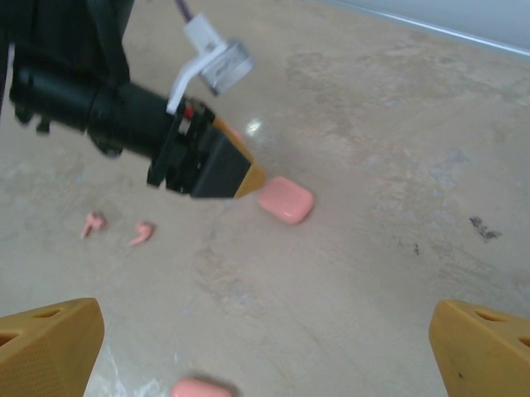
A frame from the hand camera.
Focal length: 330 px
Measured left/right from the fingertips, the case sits 21mm to the right.
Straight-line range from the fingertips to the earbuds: 374mm.
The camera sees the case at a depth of 368mm.
